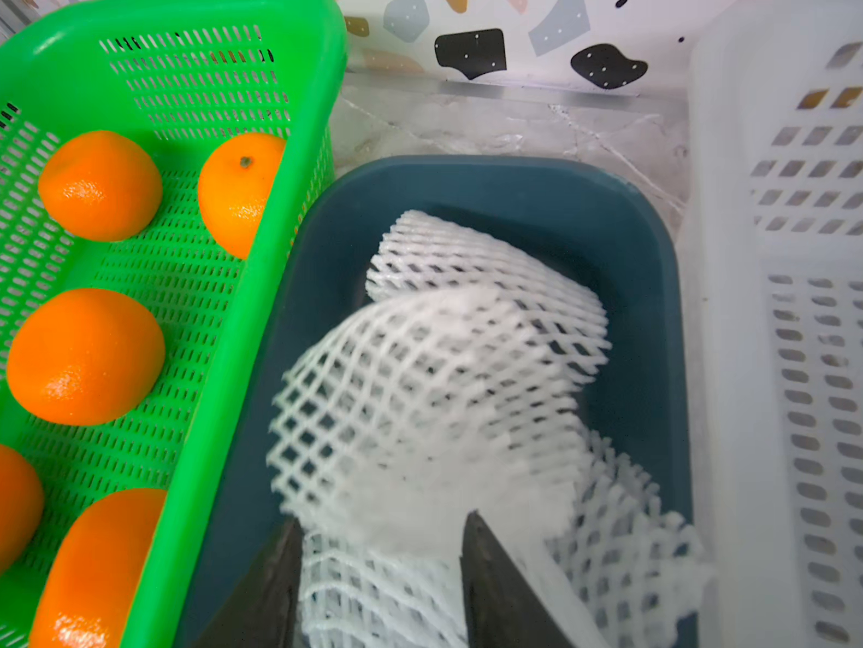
**Question:** Gripper-to-green basket near (179, 74) alignment offset, please. Round it.
**Answer:** 15 centimeters to the left and 12 centimeters up.

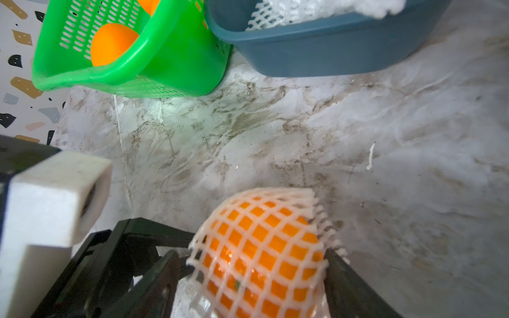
**Question:** Gripper-to-green basket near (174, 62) alignment offset, please. Round it.
**Answer:** 6 centimeters to the left and 9 centimeters up.

